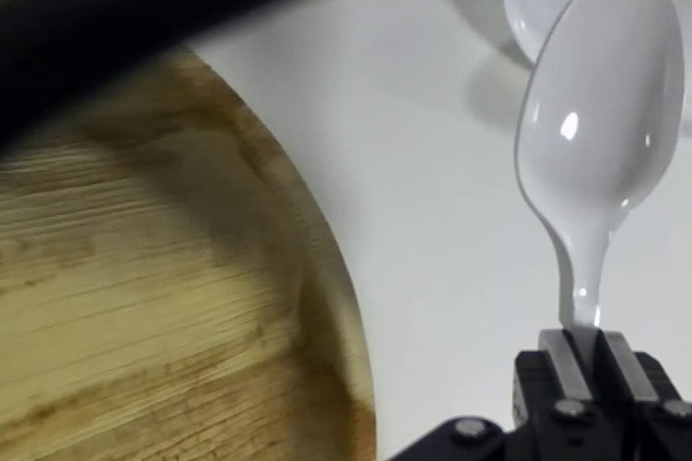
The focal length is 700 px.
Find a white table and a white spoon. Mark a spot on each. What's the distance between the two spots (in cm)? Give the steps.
White table: pixel (457, 265), depth ≈ 23.3 cm
White spoon: pixel (604, 90), depth ≈ 16.4 cm
Gap in the image plane ≈ 5.0 cm
Depth gap = 23.3 − 16.4 = 6.9 cm
Straight-line distance = √(gap in the image plane² + depth gap²) = √(5.0² + 6.9²) = 8.5 cm
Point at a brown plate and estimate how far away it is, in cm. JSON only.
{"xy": [333, 335], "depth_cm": 19.1}
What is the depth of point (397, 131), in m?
0.225
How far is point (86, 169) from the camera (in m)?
0.188
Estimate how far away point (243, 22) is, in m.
0.207
